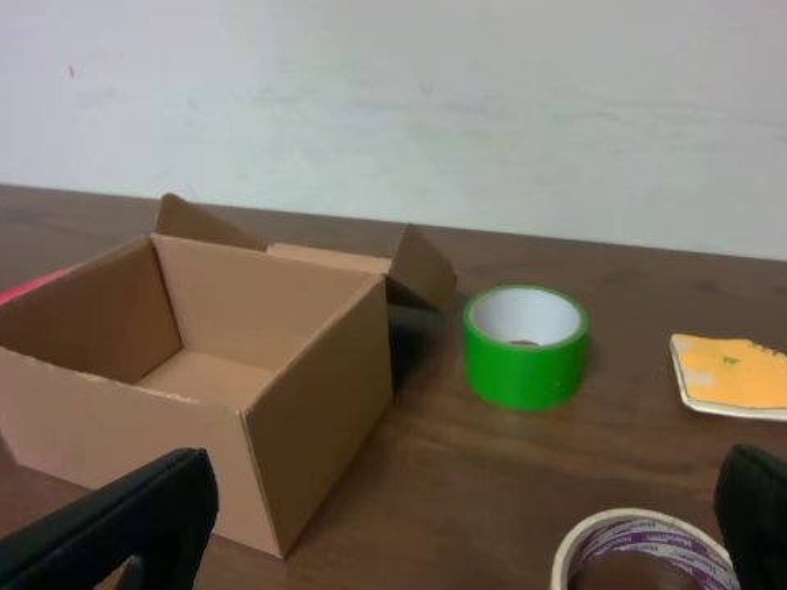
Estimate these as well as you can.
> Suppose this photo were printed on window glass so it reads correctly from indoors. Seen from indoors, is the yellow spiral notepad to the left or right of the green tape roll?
Right.
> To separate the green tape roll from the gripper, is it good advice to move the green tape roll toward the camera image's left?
No.
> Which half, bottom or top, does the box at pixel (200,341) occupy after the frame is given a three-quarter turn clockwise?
Bottom.
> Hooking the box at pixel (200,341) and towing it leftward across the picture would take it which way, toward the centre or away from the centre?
Away from the centre.
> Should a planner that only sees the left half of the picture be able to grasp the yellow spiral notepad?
No.
